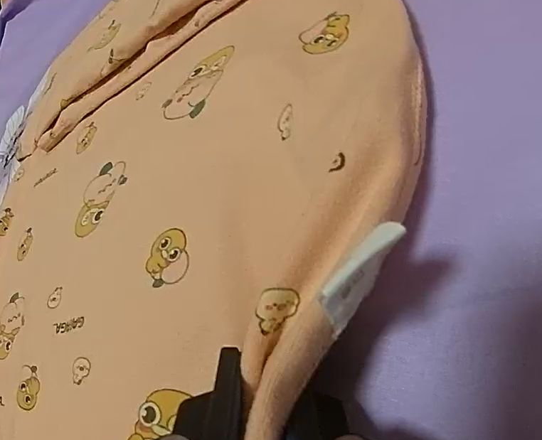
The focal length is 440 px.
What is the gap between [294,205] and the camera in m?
0.135

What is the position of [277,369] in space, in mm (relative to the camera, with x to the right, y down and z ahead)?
(1, 34, 95)

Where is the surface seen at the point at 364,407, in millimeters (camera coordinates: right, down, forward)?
(24, 46, 100)

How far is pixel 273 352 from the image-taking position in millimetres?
101

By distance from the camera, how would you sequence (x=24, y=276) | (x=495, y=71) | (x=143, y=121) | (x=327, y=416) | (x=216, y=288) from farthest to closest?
(x=24, y=276), (x=143, y=121), (x=216, y=288), (x=495, y=71), (x=327, y=416)

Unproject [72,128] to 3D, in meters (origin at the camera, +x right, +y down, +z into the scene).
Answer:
(-0.154, -0.074, 0.312)

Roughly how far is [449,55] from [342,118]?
4.2cm

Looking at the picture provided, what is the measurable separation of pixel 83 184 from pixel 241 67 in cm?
12.7

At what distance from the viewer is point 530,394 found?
3.05 inches

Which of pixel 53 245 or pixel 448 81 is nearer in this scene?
pixel 448 81

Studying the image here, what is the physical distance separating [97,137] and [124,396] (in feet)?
0.589

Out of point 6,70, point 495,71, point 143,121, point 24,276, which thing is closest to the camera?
point 495,71

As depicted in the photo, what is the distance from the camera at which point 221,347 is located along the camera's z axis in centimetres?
11.8

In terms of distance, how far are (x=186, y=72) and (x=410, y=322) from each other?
0.181 metres

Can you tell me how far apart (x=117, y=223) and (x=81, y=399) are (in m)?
0.084

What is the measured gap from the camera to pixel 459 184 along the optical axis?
0.109 m

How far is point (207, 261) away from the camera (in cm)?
15.0

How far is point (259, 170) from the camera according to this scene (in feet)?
0.496

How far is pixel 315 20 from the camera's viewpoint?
0.554 feet

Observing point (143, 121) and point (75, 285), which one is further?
point (143, 121)

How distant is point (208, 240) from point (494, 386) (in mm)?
105

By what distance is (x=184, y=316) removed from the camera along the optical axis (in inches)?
5.72

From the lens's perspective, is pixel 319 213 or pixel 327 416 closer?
pixel 327 416
